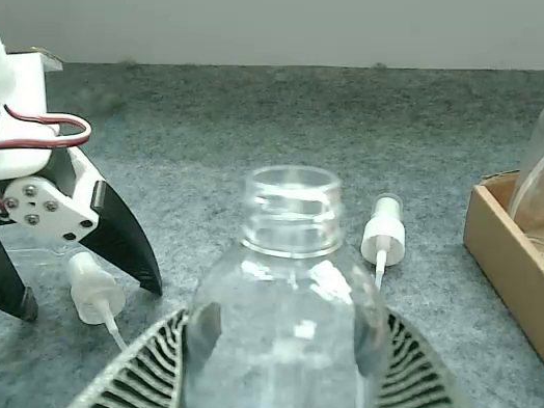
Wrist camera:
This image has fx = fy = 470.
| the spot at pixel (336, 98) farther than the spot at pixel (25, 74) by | 17.8 cm |
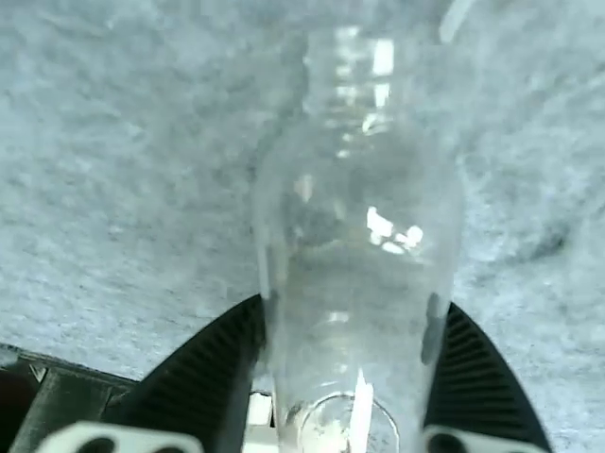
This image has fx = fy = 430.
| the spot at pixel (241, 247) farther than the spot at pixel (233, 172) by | 2.3 cm |
